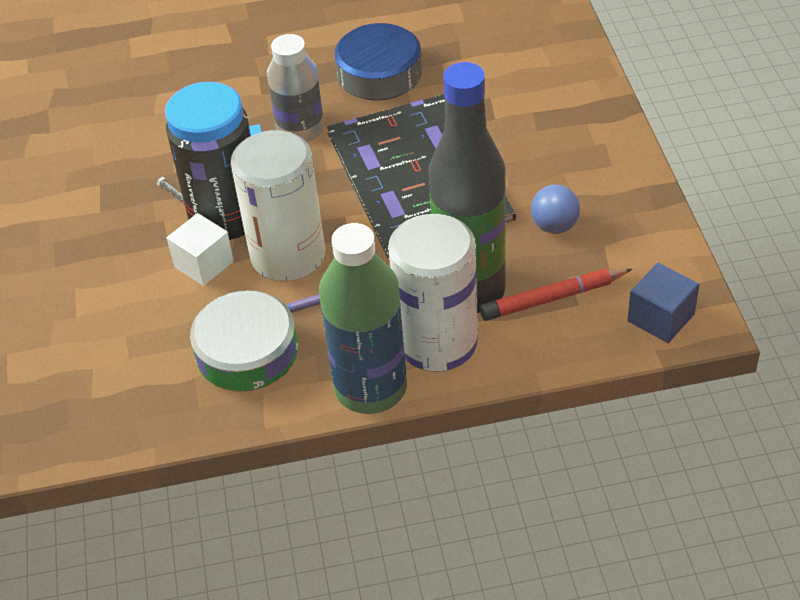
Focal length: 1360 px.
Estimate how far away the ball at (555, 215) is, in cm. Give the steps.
Physical size ≈ 4.1 cm
Endpoints: (555, 185), (555, 233)
Size in pixels = 233 - 185 = 48 px
Distance = focal length * physical size / size in pixels = 1360 * 4.1 / 48 = 116.2 cm
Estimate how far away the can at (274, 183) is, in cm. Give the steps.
Physical size ≈ 13.2 cm
Endpoints: (267, 131), (289, 280)
Size in pixels = sqrt((289 - 267)^2 + (280 - 131)^2) = 151 px
Distance = focal length * physical size / size in pixels = 1360 * 13.2 / 151 = 118.9 cm
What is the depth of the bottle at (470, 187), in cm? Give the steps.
Physical size ≈ 5.8 cm
Endpoints: (429, 189), (504, 186)
Size in pixels = sqrt((504 - 429)^2 + (189 - 186)^2) = 75 px
Distance = focal length * physical size / size in pixels = 1360 * 5.8 / 75 = 105.2 cm
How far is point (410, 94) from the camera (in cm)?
133.6
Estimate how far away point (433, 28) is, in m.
1.403
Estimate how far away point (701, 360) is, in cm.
109.8
